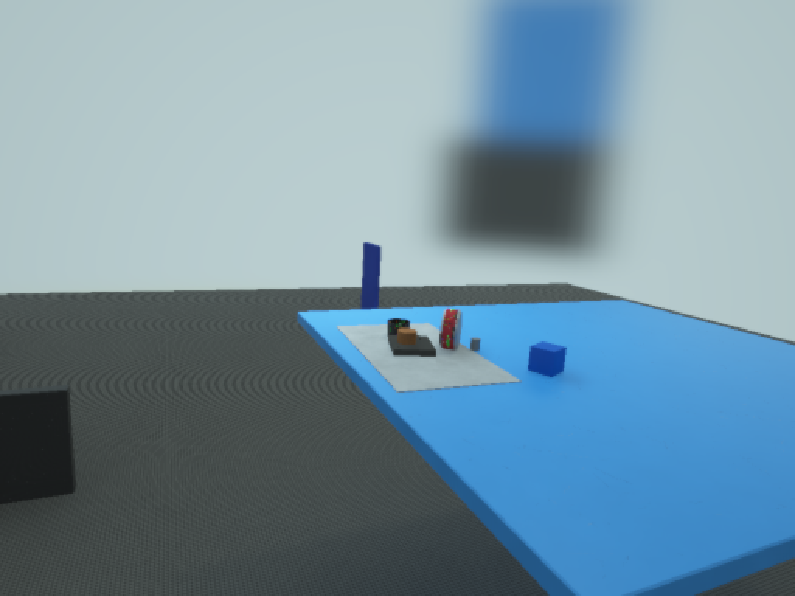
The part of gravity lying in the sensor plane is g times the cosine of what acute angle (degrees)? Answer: 11
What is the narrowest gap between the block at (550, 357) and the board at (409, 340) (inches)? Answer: 7
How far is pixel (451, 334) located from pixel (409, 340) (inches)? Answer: 3
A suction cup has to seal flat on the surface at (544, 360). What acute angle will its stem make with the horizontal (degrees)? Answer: 0
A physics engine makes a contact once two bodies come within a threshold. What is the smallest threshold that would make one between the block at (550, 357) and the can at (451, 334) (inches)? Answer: 6
